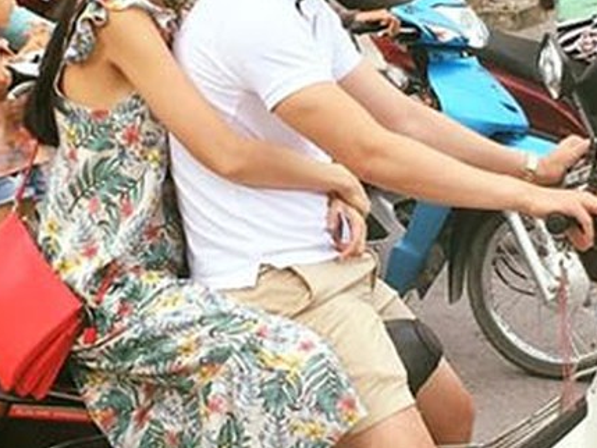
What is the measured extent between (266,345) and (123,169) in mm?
468

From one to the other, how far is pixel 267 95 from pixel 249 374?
495 mm

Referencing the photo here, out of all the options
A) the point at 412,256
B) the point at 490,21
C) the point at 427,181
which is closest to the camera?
the point at 427,181

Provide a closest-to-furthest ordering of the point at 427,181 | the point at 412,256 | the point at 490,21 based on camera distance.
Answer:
the point at 427,181 < the point at 412,256 < the point at 490,21

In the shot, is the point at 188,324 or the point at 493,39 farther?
the point at 493,39

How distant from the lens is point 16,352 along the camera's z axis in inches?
158

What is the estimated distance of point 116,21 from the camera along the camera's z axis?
154 inches

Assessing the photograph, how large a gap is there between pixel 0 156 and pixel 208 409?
2.05 m

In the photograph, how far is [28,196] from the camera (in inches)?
169

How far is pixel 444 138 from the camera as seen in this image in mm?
4208

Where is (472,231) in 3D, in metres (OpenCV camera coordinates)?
(0.57, 0.02, 7.03)

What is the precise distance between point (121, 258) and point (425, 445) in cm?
67

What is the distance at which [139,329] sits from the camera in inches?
154

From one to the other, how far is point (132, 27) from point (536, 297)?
332cm

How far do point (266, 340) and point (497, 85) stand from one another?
3.34m

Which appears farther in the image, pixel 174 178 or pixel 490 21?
pixel 490 21

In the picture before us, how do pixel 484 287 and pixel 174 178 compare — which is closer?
pixel 174 178

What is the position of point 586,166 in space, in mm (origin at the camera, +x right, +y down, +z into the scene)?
(542, -109, 4003)

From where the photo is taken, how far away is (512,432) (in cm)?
416

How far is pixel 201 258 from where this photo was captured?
3985 mm

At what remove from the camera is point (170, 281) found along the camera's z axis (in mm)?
3975

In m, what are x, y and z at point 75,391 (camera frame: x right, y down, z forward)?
(-0.43, 0.32, 4.14)

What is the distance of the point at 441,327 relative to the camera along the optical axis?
306 inches
